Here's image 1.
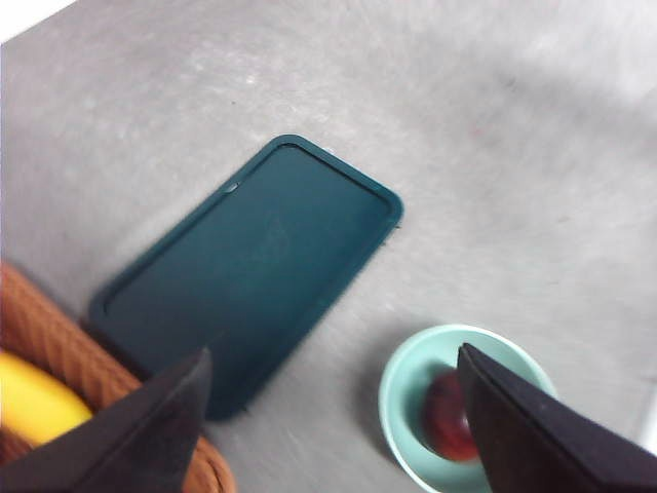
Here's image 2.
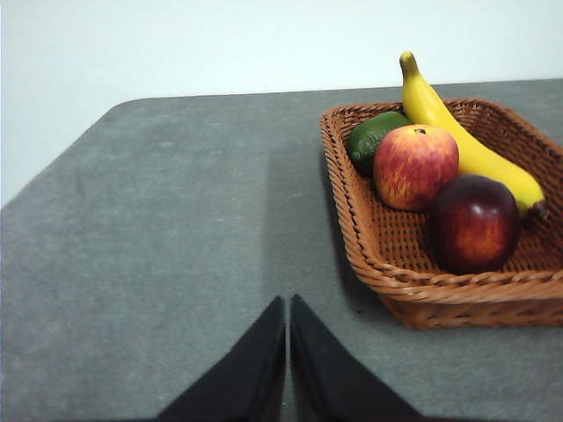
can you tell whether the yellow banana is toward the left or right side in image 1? left
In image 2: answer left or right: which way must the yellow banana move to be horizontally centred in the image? left
